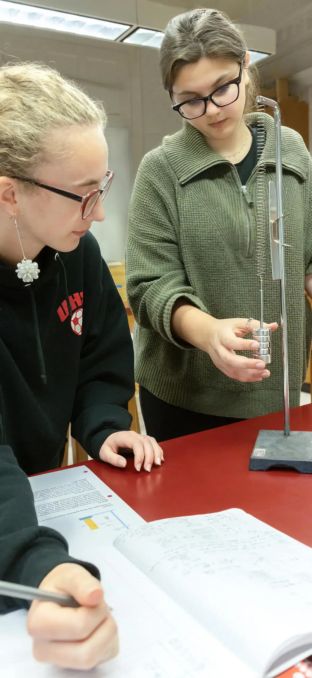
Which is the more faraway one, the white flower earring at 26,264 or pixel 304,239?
Pixel 304,239 sits farther back.

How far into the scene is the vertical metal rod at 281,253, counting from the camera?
It's about 131 centimetres away.

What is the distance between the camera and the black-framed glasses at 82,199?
I'd say 124 centimetres.

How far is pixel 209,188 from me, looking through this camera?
154 centimetres.

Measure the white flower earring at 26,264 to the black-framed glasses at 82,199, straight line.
They're about 14 centimetres apart.

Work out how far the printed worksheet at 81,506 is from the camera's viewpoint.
It's 118 centimetres away.

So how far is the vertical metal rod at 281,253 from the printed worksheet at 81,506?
Roughly 50 centimetres.

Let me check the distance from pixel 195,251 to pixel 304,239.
Straight line: 24 centimetres.

